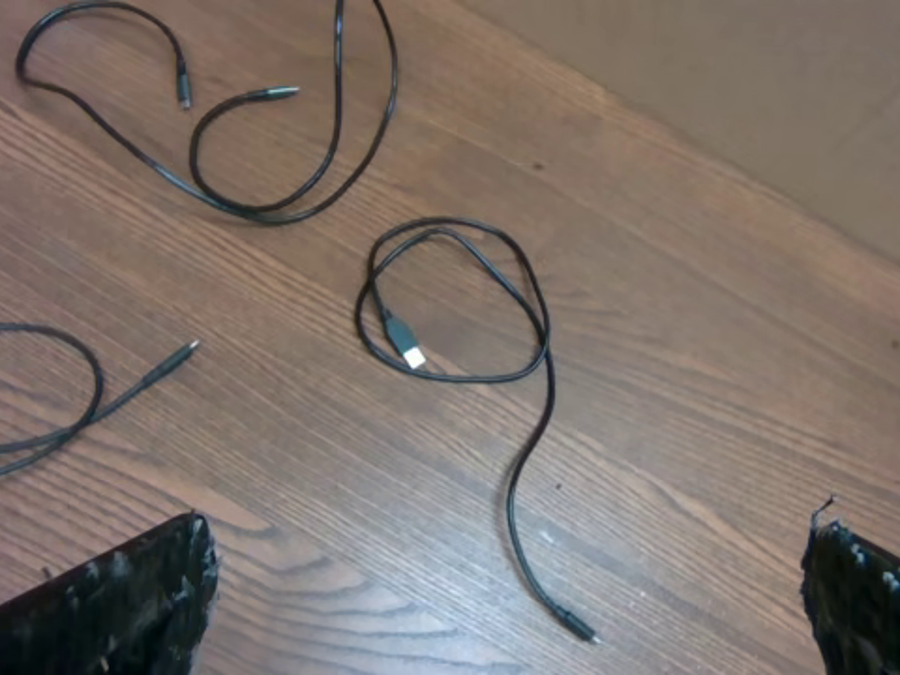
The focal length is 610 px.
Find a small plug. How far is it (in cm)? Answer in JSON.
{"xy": [398, 330], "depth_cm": 45.7}
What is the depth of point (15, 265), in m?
0.404
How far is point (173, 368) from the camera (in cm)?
40.4
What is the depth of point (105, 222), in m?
0.435
